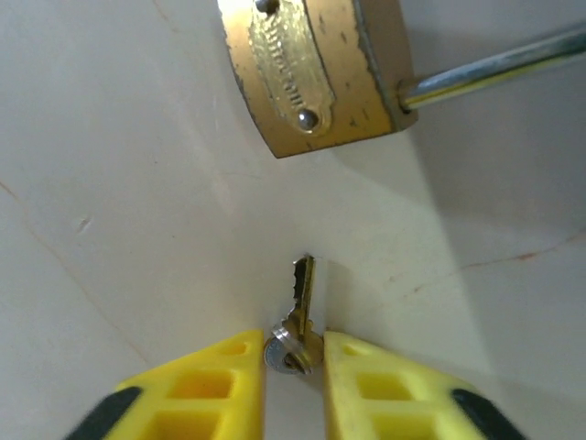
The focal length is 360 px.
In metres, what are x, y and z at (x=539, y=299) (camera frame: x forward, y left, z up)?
(0.079, -0.055, -0.018)

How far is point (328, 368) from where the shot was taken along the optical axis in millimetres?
77

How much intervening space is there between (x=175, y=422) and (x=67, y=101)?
0.071m

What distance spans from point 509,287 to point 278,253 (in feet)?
0.171

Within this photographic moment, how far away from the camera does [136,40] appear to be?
0.073 metres

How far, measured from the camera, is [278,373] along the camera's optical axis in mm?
99

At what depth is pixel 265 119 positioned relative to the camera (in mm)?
62

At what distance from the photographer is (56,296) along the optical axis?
0.103 m

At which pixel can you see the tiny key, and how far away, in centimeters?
[303,298], 8.6 centimeters

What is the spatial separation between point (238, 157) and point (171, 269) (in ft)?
0.116

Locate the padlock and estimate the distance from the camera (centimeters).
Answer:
[316, 73], 5.2 centimeters

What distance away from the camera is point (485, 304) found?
0.081 metres

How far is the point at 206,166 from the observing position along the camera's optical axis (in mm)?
80

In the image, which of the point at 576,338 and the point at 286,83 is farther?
the point at 576,338

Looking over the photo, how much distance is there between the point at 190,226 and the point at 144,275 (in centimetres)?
2.1

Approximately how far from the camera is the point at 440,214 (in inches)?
2.97

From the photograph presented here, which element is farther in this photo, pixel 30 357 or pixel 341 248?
pixel 30 357

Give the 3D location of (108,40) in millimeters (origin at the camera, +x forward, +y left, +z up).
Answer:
(74, 38, 37)
